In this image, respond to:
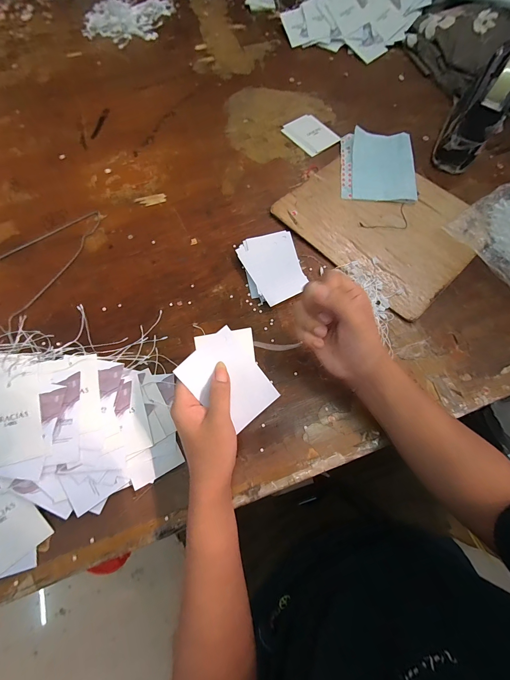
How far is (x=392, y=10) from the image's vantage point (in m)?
0.624

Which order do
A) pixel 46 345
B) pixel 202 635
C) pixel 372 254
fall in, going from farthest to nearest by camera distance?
pixel 372 254
pixel 46 345
pixel 202 635

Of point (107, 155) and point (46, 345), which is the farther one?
point (107, 155)

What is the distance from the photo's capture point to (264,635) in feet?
1.169

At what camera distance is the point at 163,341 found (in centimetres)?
40.1

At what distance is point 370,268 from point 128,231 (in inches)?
15.30

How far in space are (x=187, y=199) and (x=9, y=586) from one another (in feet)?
1.800

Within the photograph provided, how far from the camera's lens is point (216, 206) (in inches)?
19.12

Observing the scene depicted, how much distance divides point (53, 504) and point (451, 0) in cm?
115.2

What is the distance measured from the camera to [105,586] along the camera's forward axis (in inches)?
34.97

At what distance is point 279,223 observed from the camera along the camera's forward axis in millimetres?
468

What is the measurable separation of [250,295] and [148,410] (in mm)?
209

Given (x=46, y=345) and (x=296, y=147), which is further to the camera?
(x=296, y=147)

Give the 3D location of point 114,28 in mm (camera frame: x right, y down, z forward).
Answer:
(-317, -704, 651)

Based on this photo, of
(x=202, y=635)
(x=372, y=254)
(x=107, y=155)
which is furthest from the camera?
(x=107, y=155)

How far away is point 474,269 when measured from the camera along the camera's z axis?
42.7 centimetres

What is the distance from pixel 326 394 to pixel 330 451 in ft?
0.228

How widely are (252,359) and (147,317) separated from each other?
7.72 inches

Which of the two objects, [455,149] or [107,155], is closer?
[455,149]

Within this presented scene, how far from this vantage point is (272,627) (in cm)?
36.2

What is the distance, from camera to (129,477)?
32.6 cm

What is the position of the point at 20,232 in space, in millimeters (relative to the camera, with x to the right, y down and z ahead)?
(-386, -177, 474)

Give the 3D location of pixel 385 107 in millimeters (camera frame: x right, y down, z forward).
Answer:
(263, -469, 580)
